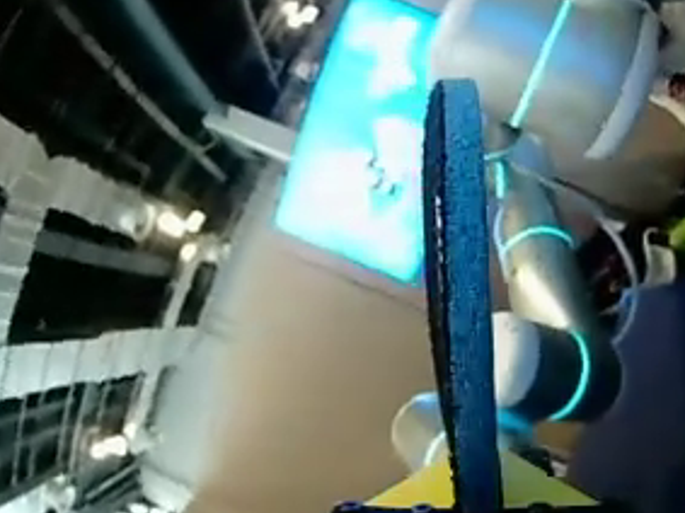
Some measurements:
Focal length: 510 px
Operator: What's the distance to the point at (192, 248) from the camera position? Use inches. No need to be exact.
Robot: It's roughly 286in from the lens.
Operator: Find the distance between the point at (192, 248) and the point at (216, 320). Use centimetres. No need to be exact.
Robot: That's roughly 108cm.
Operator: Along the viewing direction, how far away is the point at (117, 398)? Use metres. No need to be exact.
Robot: It's about 6.90m away.
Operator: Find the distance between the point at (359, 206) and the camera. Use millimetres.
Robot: 2039mm, roughly.
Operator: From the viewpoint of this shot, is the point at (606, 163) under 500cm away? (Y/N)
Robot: Y
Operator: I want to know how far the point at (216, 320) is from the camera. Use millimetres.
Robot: It's about 7286mm away.
